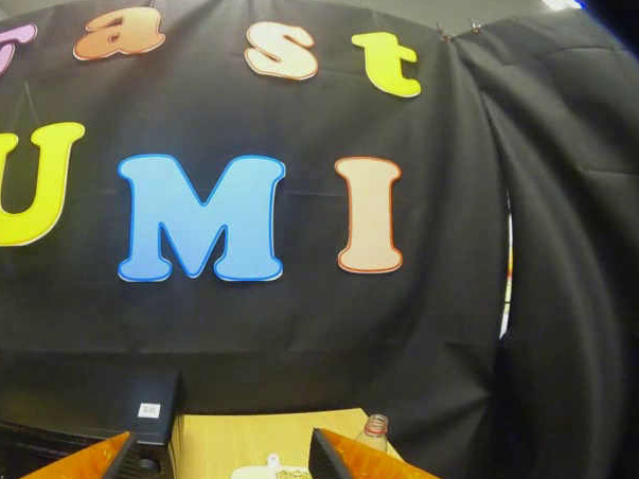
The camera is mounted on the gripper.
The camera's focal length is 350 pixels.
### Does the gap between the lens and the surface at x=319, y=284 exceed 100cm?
No

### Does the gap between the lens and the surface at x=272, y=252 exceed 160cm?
No

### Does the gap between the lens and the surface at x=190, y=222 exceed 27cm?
Yes

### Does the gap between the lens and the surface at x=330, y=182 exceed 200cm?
No

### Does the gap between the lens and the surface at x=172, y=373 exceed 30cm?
Yes

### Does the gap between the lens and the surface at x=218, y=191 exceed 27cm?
Yes

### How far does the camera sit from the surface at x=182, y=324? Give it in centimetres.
59.6

